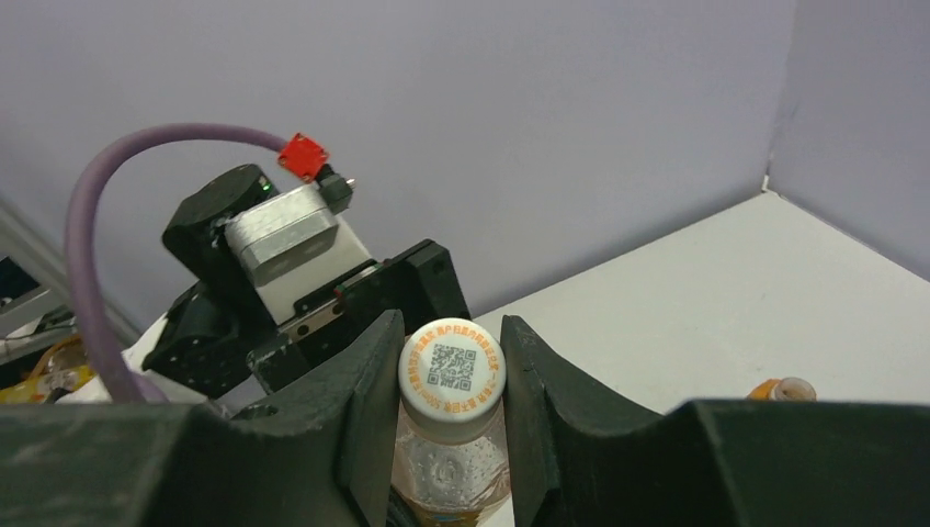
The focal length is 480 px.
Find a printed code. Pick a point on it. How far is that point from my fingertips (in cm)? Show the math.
Where the fingertips would meet: pixel (451, 321), depth ≈ 14.9 cm
Printed code: pixel (453, 359), depth ≈ 13.1 cm
Ahead = object depth - fingertip depth = 13.1 - 14.9 = -1.8 cm
Right of the fingertips ≈ 0.1 cm
Down from the fingertips ≈ 0.8 cm
Total distance = √(ahead² + right² + down²) = √((-1.8)² + 0.1² + 0.8²) = 2.0 cm
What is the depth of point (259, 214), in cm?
20.3
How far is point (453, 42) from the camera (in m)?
0.549
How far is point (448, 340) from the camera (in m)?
0.134
